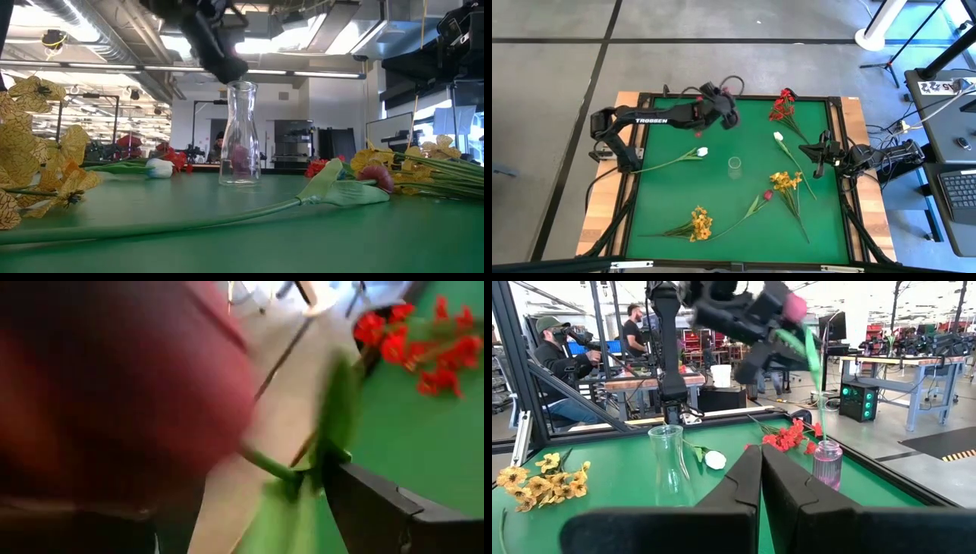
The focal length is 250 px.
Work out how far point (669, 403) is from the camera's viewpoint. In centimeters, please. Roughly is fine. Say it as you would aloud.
seventy-three centimetres
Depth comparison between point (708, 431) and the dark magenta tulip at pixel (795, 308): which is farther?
point (708, 431)
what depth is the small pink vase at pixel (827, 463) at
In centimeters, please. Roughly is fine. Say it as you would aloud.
forty-one centimetres
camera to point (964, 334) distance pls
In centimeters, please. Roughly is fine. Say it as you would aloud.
two hundred ninety-three centimetres
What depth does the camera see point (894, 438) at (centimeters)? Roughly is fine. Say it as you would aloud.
two hundred seventy-two centimetres
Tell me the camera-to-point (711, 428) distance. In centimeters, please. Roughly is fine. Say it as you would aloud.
seventy-seven centimetres
